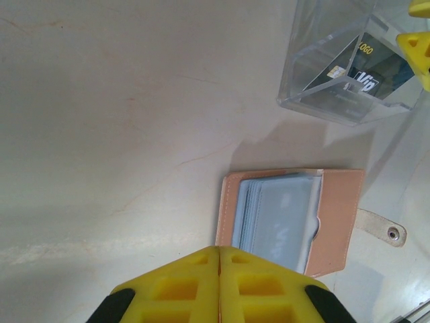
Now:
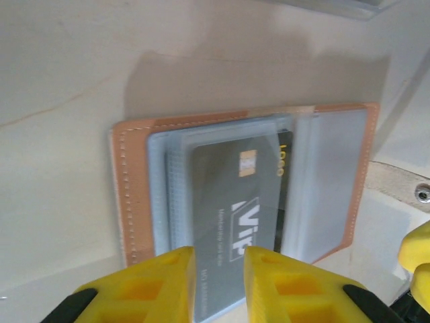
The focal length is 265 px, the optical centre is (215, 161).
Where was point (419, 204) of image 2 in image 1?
[390, 241]
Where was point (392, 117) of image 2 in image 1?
[374, 180]
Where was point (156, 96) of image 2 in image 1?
[243, 159]
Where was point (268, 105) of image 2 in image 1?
[297, 167]
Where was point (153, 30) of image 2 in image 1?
[248, 126]
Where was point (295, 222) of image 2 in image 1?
[307, 244]
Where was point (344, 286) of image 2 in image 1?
on the gripper
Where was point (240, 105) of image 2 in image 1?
[282, 166]
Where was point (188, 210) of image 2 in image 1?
[253, 224]
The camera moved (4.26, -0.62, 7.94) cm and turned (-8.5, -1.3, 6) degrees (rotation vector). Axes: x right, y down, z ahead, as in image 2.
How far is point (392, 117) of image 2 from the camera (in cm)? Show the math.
Match in image 1: (374, 180)
Lens distortion: small
With the camera's turn undone = (374, 180) rotated by (8.5, 1.3, -6) degrees = (382, 123)
Disparity in x = 382 - 392 = -10 px
Pixels from centre = 382 - 215 = 167 px
Depth = (focal length * move right - pixels from centre * move ahead) / disparity = (265 * 4.26 - 167 * 7.94) / (-10) = (1128.9 - 1325.98) / (-10) = -197.08 / (-10) = 19.7 cm
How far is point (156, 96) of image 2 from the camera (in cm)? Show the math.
Match in image 1: (243, 159)
Lens distortion: small
With the camera's turn undone = (243, 159) rotated by (8.5, 1.3, -6) degrees = (247, 116)
Disparity in x = 247 - 156 = 91 px
Pixels from centre = 247 - 215 = 32 px
Depth = (focal length * move right - pixels from centre * move ahead) / disparity = (265 * 4.26 - 32 * 7.94) / 91 = (1128.9 - 254.08) / 91 = 874.82 / 91 = 9.6 cm
